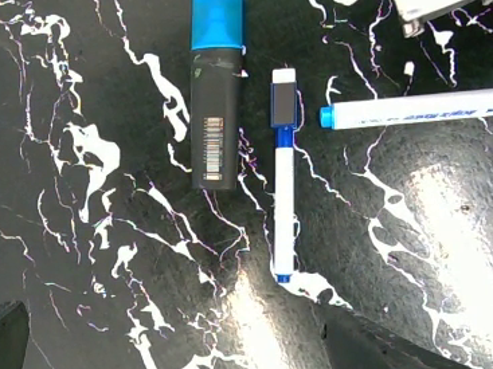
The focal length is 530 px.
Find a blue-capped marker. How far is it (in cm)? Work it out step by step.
Position in the image: (218, 3)
Endpoints: (191, 85), (239, 85)
Span in the image = 239 - 191 = 48 px
True span ≈ 2.5 cm
Distance = focal length × true span / span in the image = 530 × 2.5 / 48 = 27.6 cm
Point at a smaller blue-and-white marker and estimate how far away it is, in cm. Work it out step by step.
Position in the image: (284, 94)
Endpoints: (284, 69), (284, 282)
Span in the image = 282 - 69 = 213 px
True span ≈ 11.1 cm
Distance = focal length × true span / span in the image = 530 × 11.1 / 213 = 27.6 cm
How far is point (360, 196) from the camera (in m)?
0.27
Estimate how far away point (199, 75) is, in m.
0.27
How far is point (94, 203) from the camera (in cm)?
31.0
